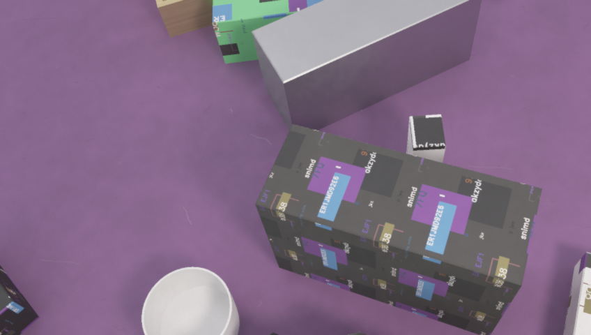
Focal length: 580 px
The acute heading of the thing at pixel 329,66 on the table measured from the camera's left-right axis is 25 deg.
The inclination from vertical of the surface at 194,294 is 90 deg.
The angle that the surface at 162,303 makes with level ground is 86 deg.
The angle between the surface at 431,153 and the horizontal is 90 deg.
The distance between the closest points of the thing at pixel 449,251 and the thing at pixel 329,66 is 2.1 in.
